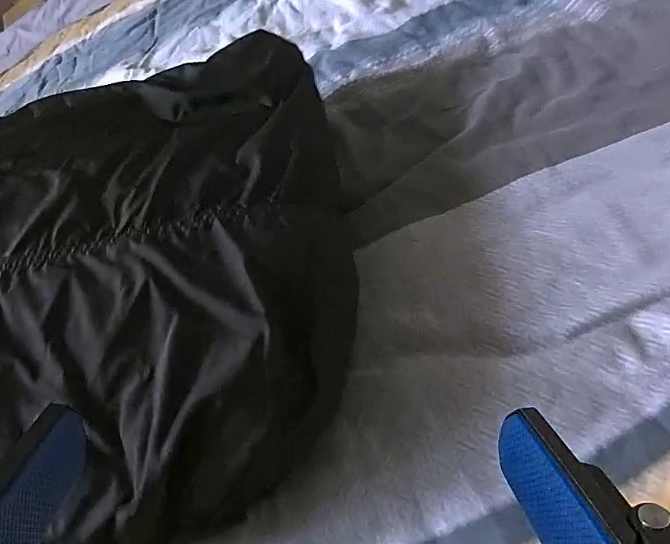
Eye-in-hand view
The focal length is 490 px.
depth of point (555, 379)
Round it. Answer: 22 cm
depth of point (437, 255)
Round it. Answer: 28 cm
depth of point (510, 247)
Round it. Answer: 27 cm
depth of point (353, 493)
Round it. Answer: 22 cm
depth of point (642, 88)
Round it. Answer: 31 cm
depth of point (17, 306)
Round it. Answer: 22 cm
